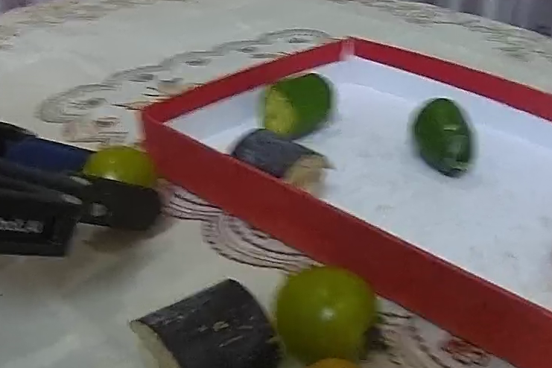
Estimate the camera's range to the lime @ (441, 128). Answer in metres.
0.28m.
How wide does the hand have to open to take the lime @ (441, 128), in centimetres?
3cm.
